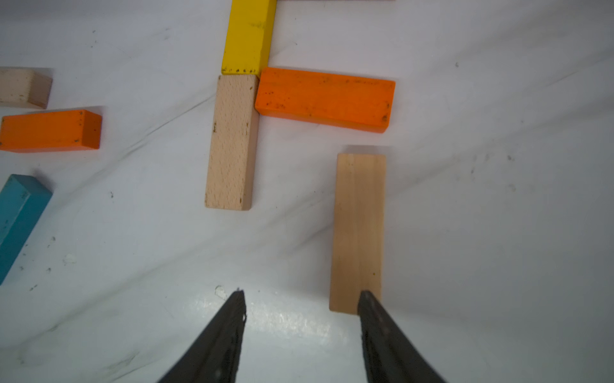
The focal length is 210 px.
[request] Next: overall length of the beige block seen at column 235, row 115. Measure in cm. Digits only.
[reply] 8.8
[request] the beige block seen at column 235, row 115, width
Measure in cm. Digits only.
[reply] 3.1
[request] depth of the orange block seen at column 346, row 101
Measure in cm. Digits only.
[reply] 13.8
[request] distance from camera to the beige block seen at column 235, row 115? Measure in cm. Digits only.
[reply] 14.9
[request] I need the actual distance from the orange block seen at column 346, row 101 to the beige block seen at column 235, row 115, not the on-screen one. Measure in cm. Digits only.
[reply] 7.6
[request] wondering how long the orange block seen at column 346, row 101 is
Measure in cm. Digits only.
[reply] 8.8
